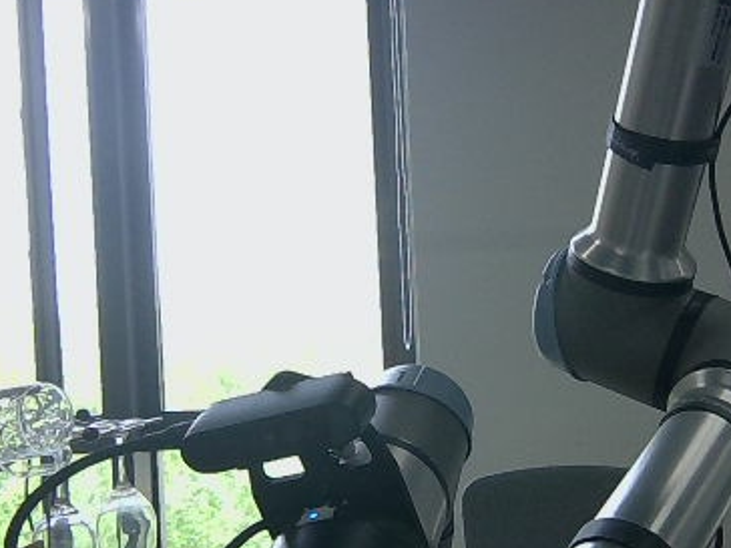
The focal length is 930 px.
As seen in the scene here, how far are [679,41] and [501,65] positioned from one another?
1879mm

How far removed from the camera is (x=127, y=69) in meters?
3.053

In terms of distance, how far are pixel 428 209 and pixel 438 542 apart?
2.048 metres

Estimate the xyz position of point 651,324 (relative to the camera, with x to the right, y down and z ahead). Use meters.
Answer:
(0.247, 0.043, 0.787)

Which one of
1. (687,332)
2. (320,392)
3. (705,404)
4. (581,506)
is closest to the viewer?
(320,392)

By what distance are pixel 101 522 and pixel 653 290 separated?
0.857m

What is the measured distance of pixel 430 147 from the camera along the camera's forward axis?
2558mm

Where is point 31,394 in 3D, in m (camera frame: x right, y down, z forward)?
(-0.326, 0.119, 0.949)

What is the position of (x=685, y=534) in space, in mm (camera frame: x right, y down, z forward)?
(220, 180, 616)

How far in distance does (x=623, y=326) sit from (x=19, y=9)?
44.33 inches

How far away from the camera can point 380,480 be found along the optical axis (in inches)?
18.17

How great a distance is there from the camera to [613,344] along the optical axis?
2.635ft

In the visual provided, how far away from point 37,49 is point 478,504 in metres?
1.184

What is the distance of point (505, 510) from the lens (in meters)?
1.920

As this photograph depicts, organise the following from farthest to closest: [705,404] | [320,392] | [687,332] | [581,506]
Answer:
1. [581,506]
2. [687,332]
3. [705,404]
4. [320,392]

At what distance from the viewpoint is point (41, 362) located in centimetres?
147.3

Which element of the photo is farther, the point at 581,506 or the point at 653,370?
the point at 581,506

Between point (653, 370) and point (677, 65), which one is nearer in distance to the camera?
point (677, 65)

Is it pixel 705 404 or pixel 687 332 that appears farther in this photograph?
pixel 687 332

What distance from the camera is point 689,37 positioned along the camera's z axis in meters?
0.706

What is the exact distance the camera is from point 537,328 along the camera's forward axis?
2.803ft

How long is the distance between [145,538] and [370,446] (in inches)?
38.87

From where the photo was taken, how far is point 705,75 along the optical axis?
2.349ft
